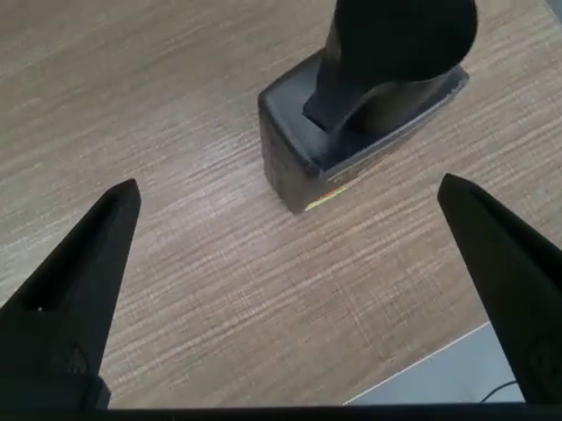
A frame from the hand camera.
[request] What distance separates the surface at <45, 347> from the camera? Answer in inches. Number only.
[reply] 2.5
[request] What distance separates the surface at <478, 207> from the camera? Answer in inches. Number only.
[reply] 4.1
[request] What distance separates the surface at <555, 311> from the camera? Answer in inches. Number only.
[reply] 3.0
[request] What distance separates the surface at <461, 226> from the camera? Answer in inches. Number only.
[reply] 4.4
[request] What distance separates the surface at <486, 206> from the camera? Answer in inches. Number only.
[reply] 4.0
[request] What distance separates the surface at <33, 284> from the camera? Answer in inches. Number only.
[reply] 2.9
